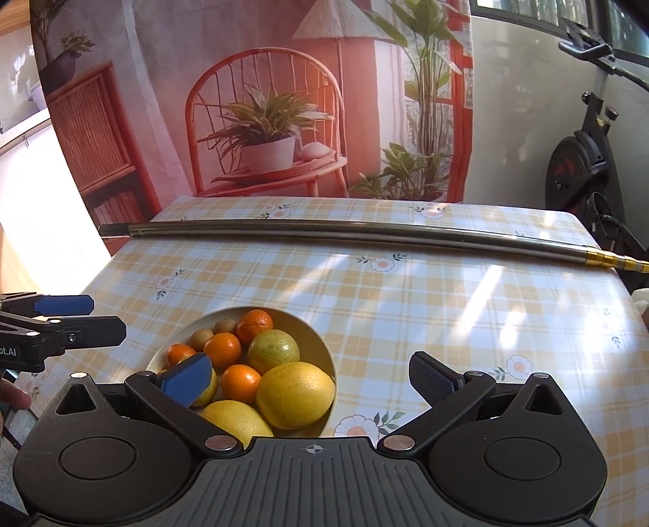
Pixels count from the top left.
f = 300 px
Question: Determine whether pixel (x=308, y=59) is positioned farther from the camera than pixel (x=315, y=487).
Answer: yes

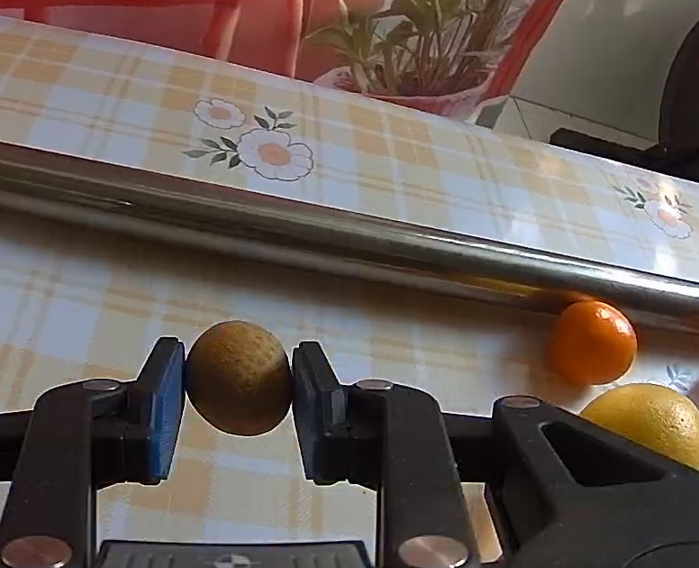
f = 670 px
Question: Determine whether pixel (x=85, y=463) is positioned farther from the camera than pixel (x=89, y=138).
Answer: no

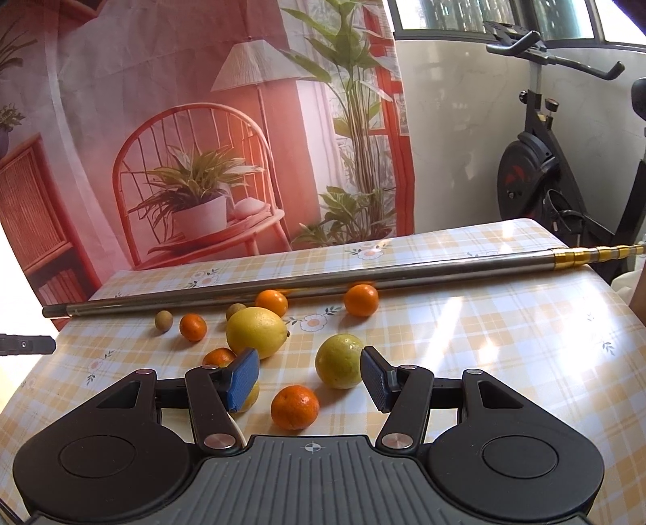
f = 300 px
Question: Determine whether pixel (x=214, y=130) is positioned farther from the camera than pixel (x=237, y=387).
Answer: yes

